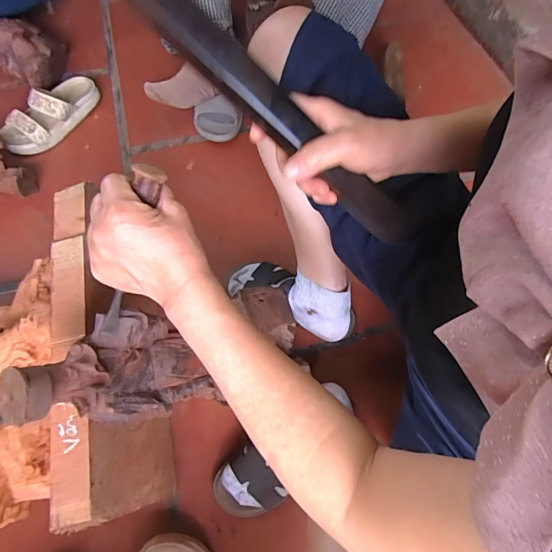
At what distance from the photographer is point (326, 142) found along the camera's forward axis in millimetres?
292

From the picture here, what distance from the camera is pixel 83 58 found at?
0.941m

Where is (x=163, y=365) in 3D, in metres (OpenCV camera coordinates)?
(-0.120, 0.096, 0.407)

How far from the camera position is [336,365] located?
0.630m

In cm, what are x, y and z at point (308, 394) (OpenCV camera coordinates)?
(2.4, 8.7, 27.0)

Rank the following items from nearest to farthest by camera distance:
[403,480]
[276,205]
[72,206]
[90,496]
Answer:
1. [403,480]
2. [90,496]
3. [72,206]
4. [276,205]

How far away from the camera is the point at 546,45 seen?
162 mm

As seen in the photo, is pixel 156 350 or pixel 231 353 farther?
pixel 156 350

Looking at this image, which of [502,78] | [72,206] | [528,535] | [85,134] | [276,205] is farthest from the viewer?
[502,78]

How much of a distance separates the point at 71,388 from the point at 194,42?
0.303 metres

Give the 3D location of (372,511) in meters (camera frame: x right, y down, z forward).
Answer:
(0.056, 0.136, 0.212)

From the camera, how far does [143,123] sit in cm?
90.1

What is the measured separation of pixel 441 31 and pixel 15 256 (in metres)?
1.146

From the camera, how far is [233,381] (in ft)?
0.909

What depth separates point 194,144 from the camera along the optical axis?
2.717 ft

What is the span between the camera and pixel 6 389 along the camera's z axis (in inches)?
12.69

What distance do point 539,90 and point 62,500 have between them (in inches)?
19.14

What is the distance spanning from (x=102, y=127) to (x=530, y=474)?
37.88 inches

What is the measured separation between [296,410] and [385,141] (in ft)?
0.720

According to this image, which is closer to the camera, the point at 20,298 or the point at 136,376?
the point at 136,376

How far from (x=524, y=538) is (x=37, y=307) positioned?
1.582ft

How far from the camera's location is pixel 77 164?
808 millimetres

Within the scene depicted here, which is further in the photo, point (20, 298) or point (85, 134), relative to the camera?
point (85, 134)
